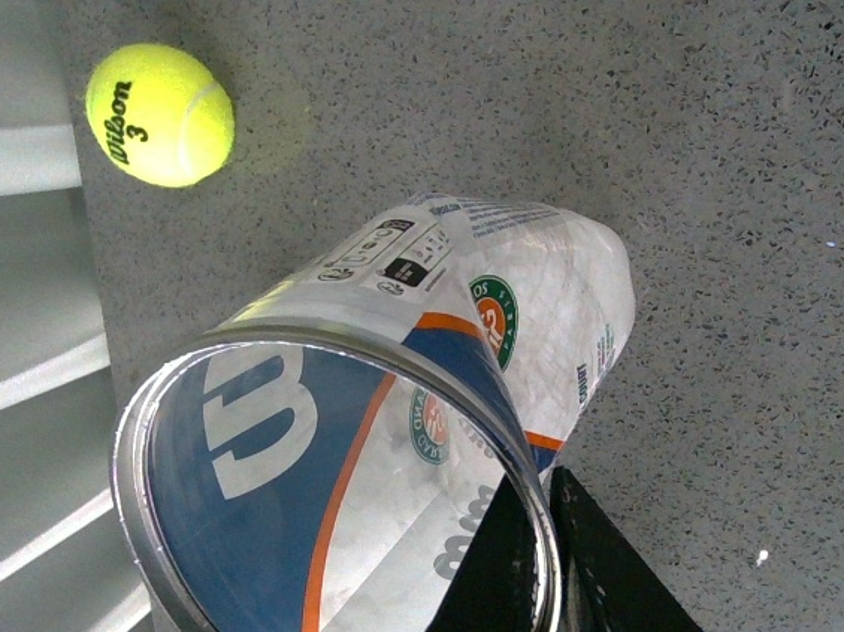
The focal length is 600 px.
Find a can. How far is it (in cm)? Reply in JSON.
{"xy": [339, 534], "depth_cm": 12.4}
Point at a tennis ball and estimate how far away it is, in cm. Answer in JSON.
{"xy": [157, 108], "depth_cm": 29.1}
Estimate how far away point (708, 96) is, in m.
0.243
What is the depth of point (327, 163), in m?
0.326
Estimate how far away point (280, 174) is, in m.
0.341
